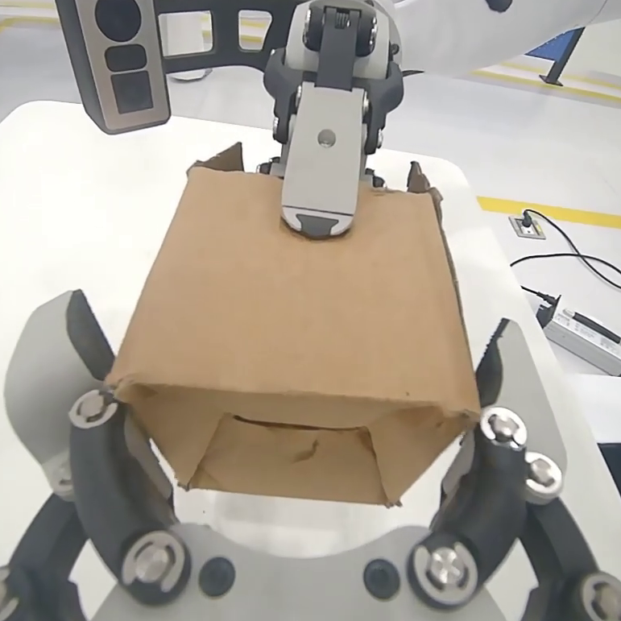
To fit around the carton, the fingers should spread 80 mm.
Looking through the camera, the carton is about 94 mm away.
